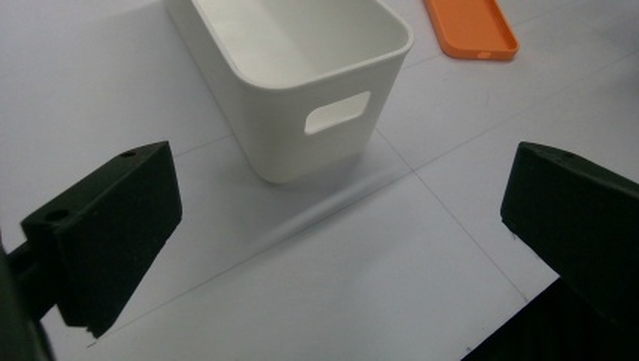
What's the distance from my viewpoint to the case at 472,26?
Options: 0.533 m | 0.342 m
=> 0.342 m
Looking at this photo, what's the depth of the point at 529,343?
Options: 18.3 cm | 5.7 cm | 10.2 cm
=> 18.3 cm
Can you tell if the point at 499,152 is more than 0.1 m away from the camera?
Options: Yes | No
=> Yes
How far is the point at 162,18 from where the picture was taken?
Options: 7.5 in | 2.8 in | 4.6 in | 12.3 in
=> 12.3 in
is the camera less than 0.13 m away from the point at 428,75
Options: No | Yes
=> No
